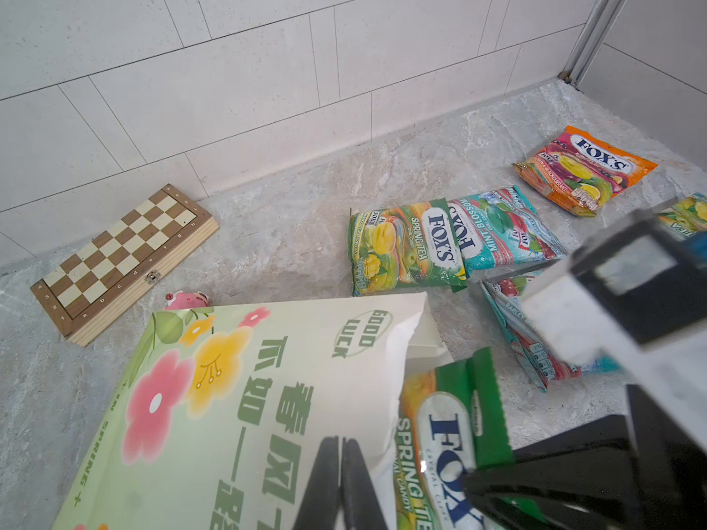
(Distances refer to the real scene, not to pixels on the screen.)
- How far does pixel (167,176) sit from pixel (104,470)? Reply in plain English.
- Around 44.1 cm.
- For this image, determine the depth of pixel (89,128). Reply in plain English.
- It's 39.6 cm away.
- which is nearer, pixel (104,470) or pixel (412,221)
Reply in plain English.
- That would be pixel (104,470).
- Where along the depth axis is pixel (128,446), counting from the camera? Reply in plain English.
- Looks like 16.5 cm.
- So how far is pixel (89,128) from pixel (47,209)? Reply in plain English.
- Just about 15.5 cm.
